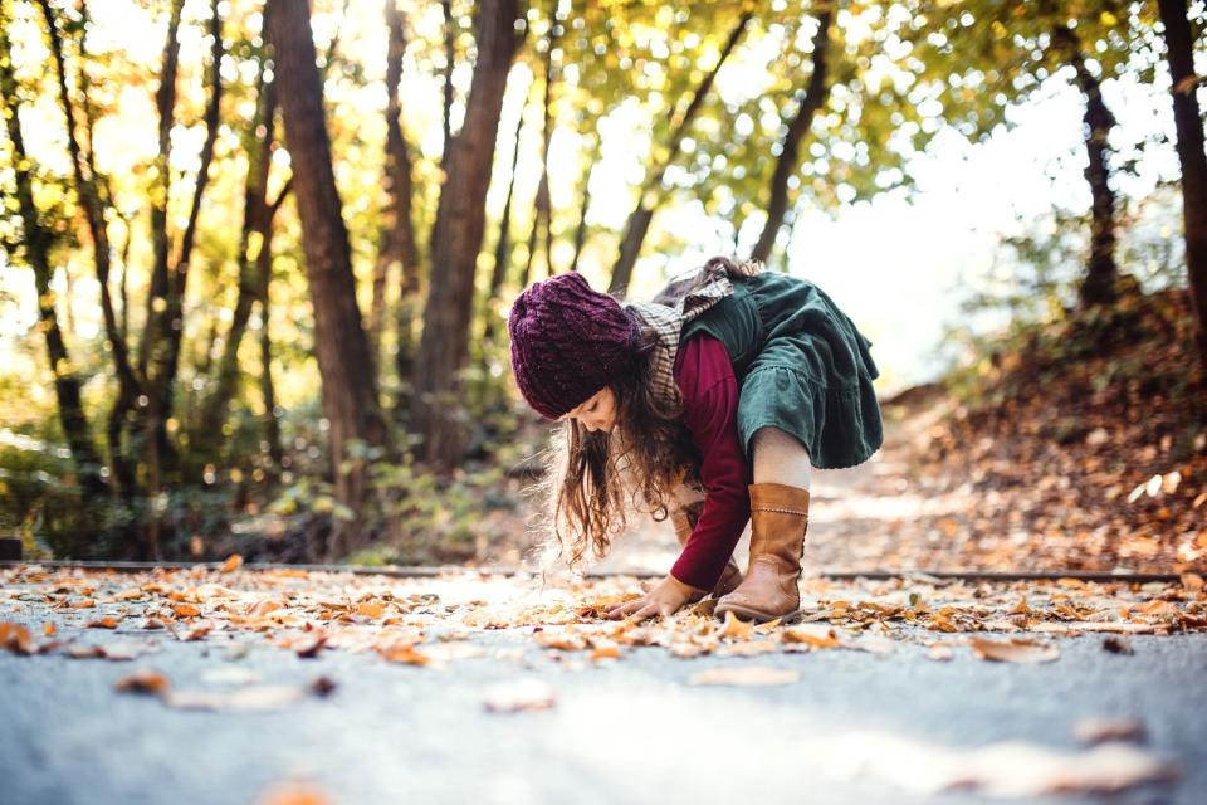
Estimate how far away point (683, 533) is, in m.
2.98
